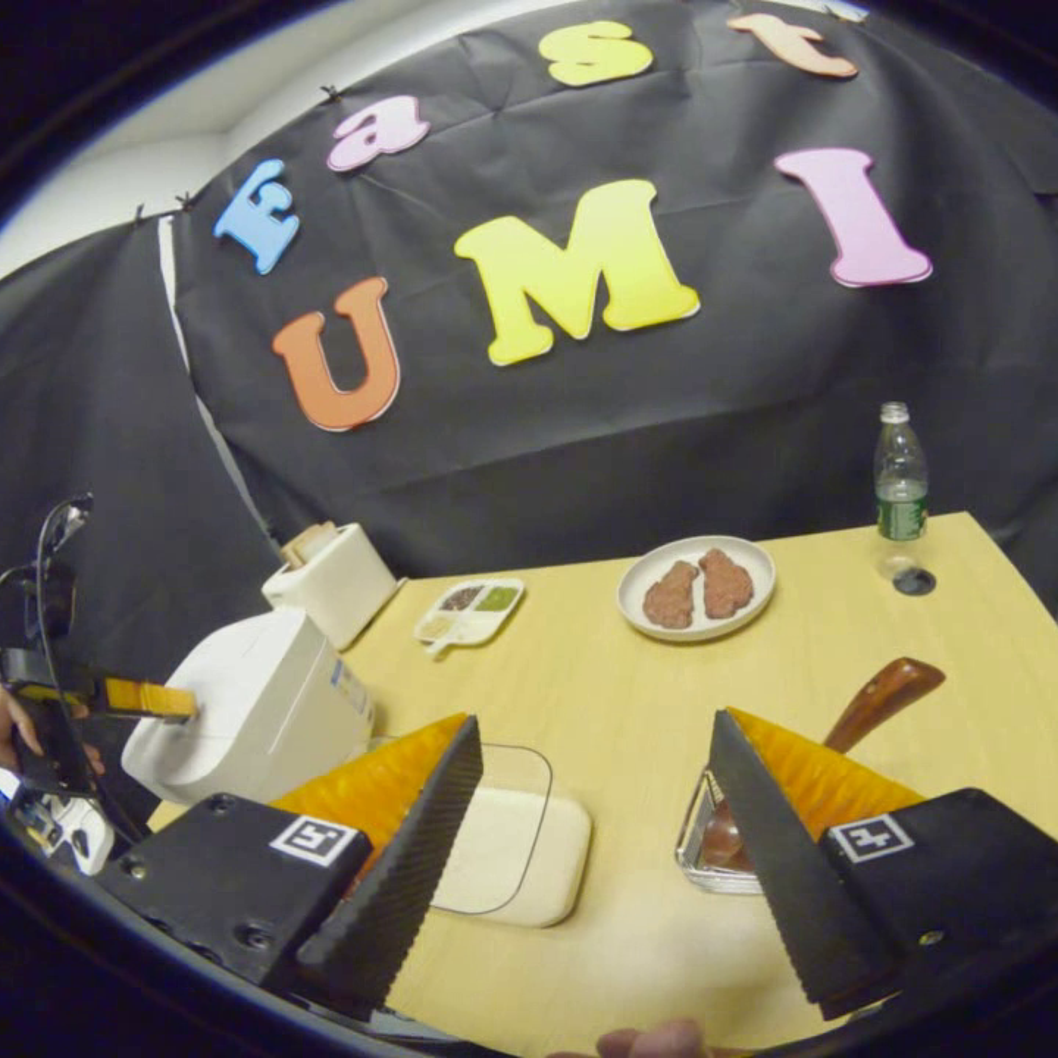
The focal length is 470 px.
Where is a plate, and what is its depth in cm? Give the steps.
Pixel: (642, 575)
Edge pixels: (617, 588), (773, 588)
Apparent span = 773 - 617 = 156 px
Real span ≈ 19.7 cm
Distance = focal length * real span / apparent span = 470 * 19.7 / 156 = 59.4 cm
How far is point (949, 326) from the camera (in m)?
0.506
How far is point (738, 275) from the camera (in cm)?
57.5
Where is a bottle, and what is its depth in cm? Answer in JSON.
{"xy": [898, 450], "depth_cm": 41.3}
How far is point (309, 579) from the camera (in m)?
0.640
